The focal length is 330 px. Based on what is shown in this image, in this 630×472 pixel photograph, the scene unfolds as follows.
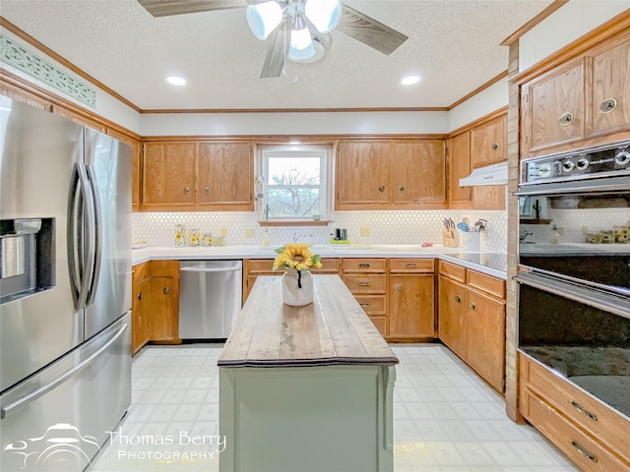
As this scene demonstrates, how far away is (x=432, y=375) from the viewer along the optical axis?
2768 millimetres

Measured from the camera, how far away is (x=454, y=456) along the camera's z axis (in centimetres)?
183

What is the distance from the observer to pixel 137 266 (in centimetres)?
297

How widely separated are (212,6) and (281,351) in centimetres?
151

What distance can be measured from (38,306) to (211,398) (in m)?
1.41

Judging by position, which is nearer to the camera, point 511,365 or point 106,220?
point 106,220

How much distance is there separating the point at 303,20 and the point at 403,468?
2400 mm

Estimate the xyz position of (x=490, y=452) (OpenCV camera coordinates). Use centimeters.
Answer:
(99, 123, 186)

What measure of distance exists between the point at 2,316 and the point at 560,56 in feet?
9.15

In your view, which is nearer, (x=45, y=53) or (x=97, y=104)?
(x=45, y=53)

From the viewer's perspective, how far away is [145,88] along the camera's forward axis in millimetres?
3043

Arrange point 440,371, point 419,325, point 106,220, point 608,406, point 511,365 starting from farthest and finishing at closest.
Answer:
point 419,325, point 440,371, point 511,365, point 106,220, point 608,406

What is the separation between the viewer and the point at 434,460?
1807 millimetres

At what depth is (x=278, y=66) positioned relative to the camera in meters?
2.03

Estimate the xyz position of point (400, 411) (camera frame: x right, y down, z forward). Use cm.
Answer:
(58, 120, 225)

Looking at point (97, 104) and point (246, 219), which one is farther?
point (246, 219)

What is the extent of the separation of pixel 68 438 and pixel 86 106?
249 cm

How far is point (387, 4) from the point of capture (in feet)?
5.98

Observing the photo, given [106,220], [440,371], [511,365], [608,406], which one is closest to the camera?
[608,406]

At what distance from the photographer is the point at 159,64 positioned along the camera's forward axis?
2.54 metres

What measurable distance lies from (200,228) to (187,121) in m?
1.22

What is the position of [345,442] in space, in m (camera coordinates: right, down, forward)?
(0.11, 0.75, 1.20)

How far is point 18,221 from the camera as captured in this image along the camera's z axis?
1.31m
